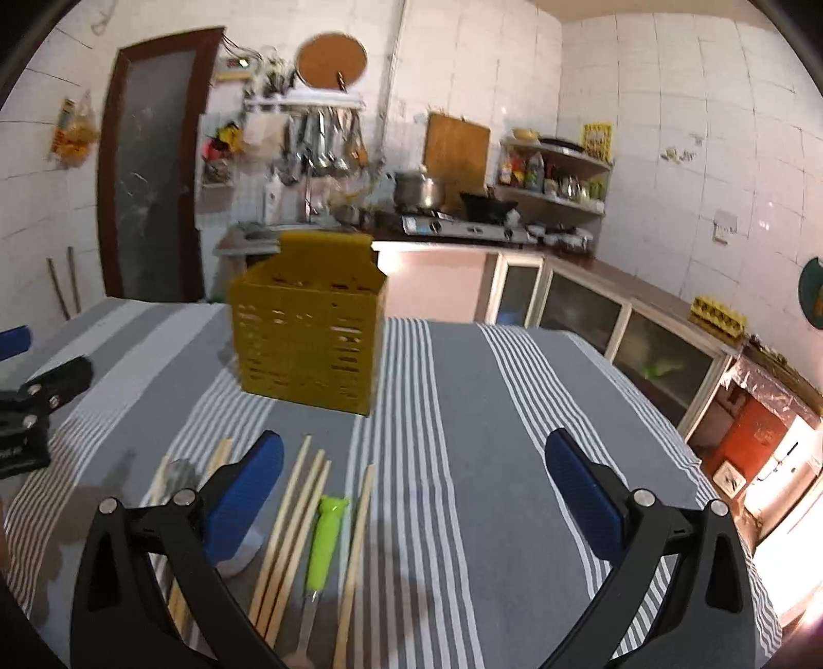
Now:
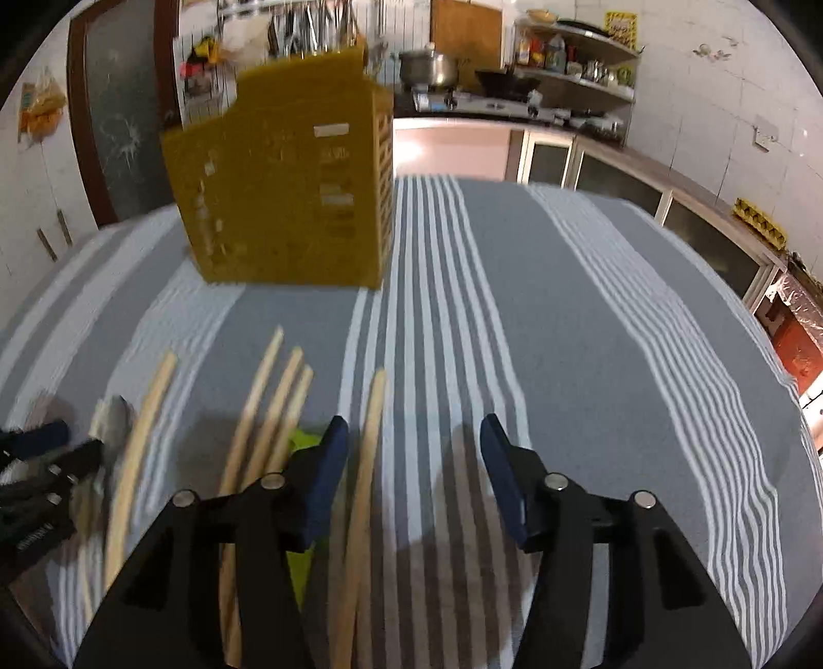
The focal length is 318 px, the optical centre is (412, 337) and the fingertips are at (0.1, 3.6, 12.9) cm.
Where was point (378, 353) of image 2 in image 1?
[369, 455]
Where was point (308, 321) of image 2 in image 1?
[321, 432]
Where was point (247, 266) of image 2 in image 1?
[278, 387]
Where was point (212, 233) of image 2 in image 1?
[255, 359]
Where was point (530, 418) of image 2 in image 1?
[456, 496]
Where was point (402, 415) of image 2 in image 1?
[383, 491]
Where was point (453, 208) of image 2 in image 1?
[423, 351]
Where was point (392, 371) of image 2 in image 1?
[377, 467]
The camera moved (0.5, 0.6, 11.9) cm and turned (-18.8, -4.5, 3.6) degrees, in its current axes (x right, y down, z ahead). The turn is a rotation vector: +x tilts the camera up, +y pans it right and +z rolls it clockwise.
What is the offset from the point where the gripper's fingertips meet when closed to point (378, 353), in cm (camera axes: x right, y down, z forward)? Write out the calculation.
Same point in image 1: (369, 455)
Lens distortion: too large to triangulate
Estimated depth ≈ 16.7 cm
Right of the camera = (x - centre x) * depth / focal length = (378 - 412) * 16.7 / 318 = -1.8 cm
Down from the camera = (y - centre y) * depth / focal length = (353 - 337) * 16.7 / 318 = 0.8 cm
From the fingertips = (right, down, depth) - fingertips = (-1.8, 0.8, 16.7) - (0.1, 3.6, 12.9) = (-1.9, -2.8, 3.8) cm
Between the fingers? no
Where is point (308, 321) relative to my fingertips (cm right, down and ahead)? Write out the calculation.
Same point in image 1: (321, 432)
Lens distortion: small
Corrected for the turn = (321, 432) rotated by (18.8, 4.5, -3.6) degrees = (354, 329)
Parallax in x = 354 - 308 = 46 px
Pixels from centre = 354 - 412 = -58 px
Depth = (focal length * move right - pixels from centre * move ahead) / parallax = (318 * 0.5 - (-58) * 11.9) / 46 = (159 - (-690.2)) / 46 = 849.2 / 46 = 18.5 cm
Right of the camera ≈ -6.3 cm
Down from the camera ≈ -1.0 cm
From the fingertips = (right, down, depth) - fingertips = (-6.3, -1.0, 18.5) - (0.1, 3.6, 12.9) = (-6.4, -4.6, 5.6) cm
Between the fingers? no
